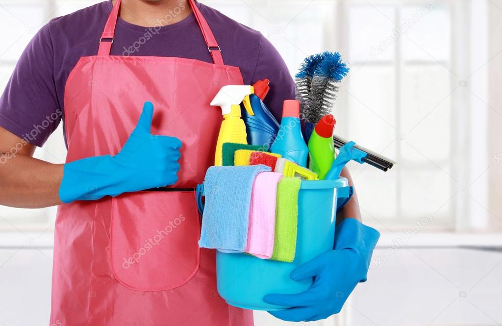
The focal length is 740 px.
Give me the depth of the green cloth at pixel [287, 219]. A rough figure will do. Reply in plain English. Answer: The image puts the green cloth at pixel [287, 219] at a depth of 1.2 m.
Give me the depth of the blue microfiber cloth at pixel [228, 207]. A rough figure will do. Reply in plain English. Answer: The image puts the blue microfiber cloth at pixel [228, 207] at a depth of 1.2 m.
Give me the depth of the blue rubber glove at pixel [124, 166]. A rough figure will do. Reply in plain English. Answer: The image puts the blue rubber glove at pixel [124, 166] at a depth of 1.4 m.
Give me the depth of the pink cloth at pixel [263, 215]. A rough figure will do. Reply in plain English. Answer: The image puts the pink cloth at pixel [263, 215] at a depth of 1.2 m.
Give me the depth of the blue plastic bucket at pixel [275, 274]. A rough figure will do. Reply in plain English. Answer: The image puts the blue plastic bucket at pixel [275, 274] at a depth of 1.3 m.
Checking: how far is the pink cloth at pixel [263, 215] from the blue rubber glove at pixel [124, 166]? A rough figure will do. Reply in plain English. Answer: The distance separating the pink cloth at pixel [263, 215] and the blue rubber glove at pixel [124, 166] is roughly 0.3 m.
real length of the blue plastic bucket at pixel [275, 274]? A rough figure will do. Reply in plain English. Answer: The physical length of the blue plastic bucket at pixel [275, 274] comes to roughly 0.3 m.
